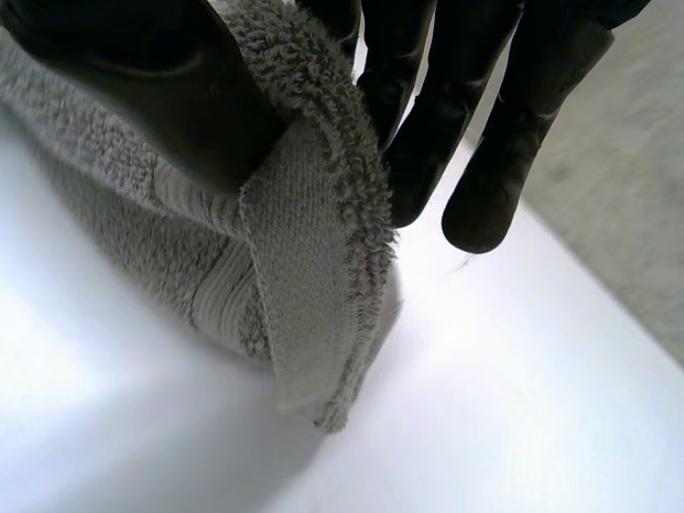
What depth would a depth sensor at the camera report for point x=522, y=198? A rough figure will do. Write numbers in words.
seven hundred thirteen millimetres
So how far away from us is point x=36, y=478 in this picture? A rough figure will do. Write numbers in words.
one hundred eighty-nine millimetres
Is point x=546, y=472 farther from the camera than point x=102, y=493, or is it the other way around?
point x=546, y=472
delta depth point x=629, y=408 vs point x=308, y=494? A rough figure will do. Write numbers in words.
two hundred twenty-nine millimetres
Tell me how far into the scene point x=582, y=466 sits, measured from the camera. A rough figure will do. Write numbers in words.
three hundred sixty-nine millimetres
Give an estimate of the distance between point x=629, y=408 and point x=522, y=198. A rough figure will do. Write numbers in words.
three hundred fifty-six millimetres
